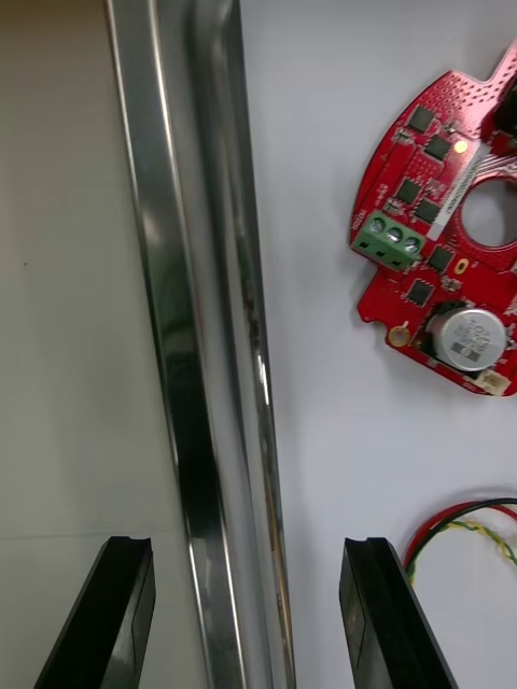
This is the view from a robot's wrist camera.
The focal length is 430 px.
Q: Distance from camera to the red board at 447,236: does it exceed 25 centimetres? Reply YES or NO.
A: NO
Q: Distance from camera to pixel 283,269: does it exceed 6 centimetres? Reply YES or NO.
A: YES
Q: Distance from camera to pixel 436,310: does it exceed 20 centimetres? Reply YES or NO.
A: NO
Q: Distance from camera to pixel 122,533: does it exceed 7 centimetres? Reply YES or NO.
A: YES
